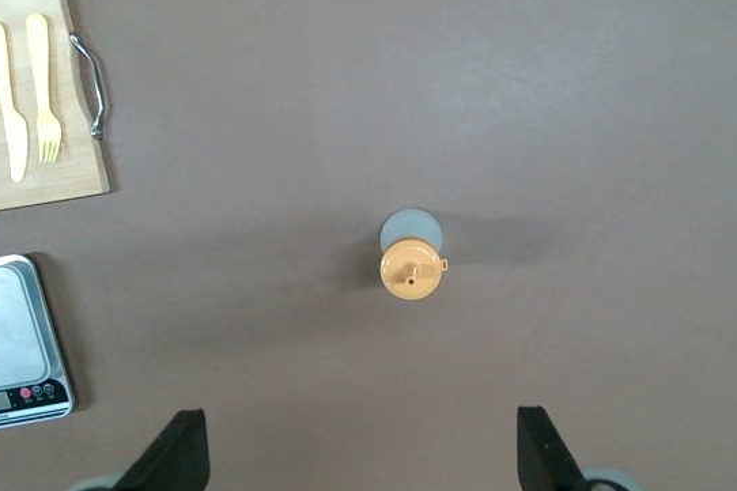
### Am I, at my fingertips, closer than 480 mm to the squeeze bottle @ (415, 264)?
yes

